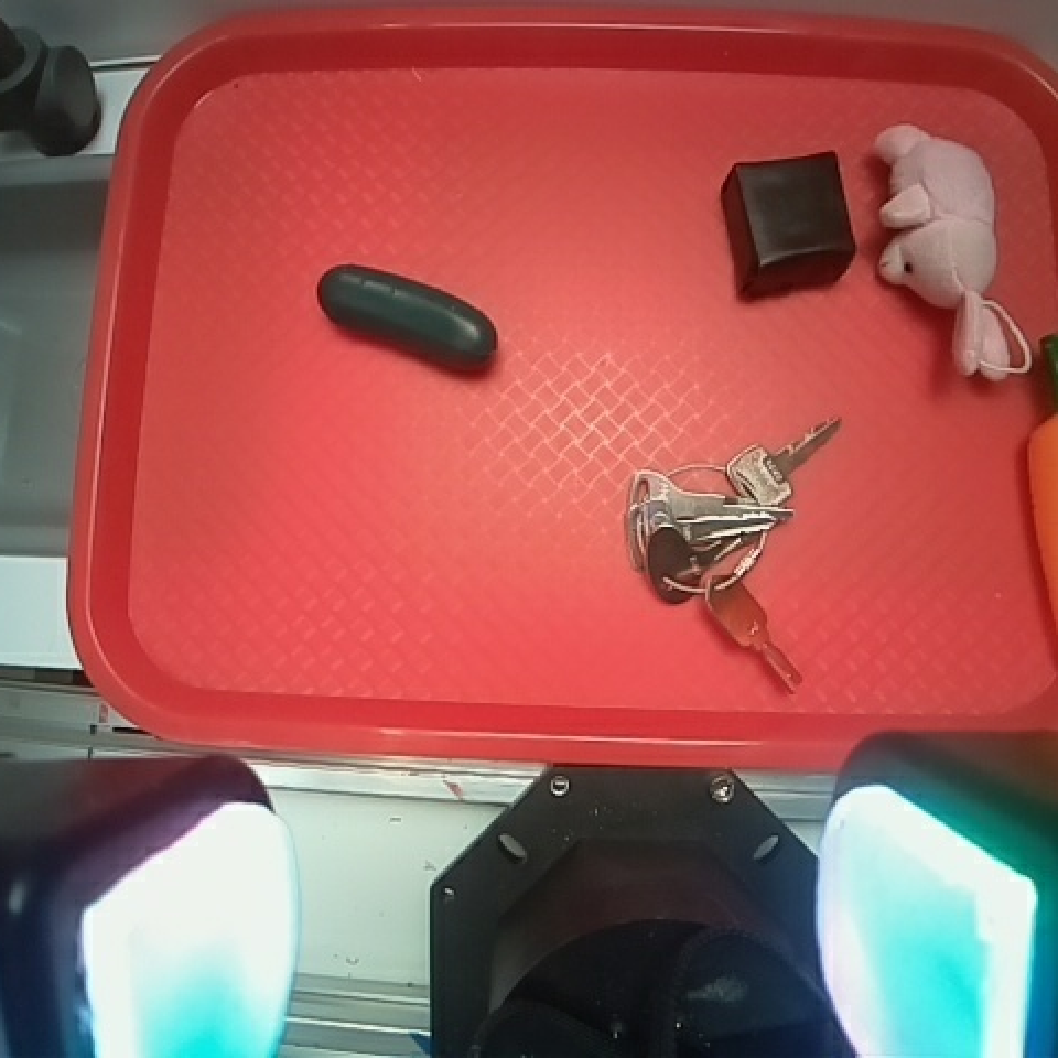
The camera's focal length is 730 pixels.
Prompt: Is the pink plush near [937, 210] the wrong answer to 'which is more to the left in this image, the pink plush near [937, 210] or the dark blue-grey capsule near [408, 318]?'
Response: yes

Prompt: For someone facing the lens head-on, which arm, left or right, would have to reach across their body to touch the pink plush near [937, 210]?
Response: right

